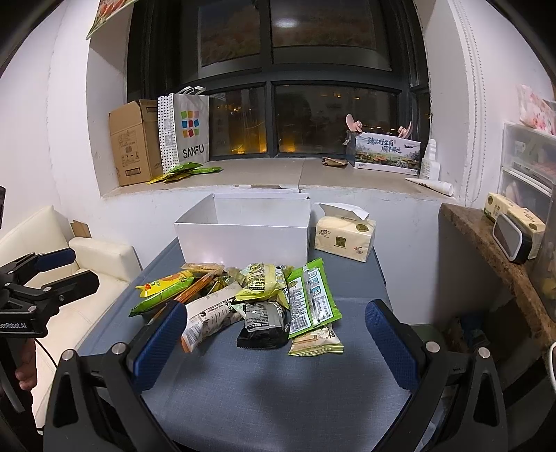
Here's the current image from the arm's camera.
In this image, the depth of the tissue pack at (346, 238) is roughly 46.9 cm.
In this image, the depth of the white sofa at (109, 260) is roughly 80.9 cm.
In this image, the depth of the white box at (243, 240) is roughly 41.6 cm.
In this image, the depth of the black packet at (264, 323) is roughly 28.1 cm.
In this image, the depth of point (323, 112) is roughly 93.9 cm.
